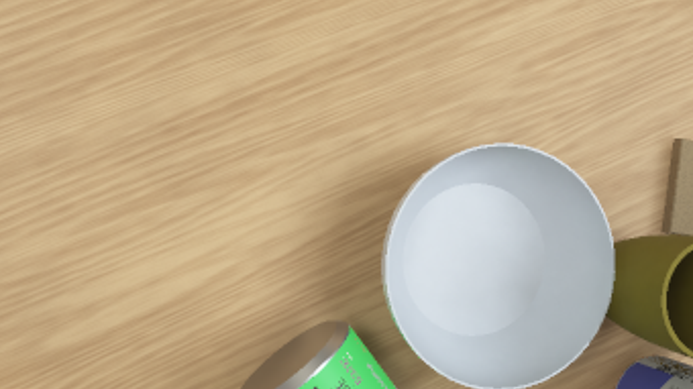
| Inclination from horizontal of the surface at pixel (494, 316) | 0° |
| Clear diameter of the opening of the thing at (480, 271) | 11.8 cm |
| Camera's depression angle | 78° |
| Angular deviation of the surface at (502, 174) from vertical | 39° |
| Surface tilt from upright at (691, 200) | 90° |
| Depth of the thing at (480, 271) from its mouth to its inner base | 4.2 cm |
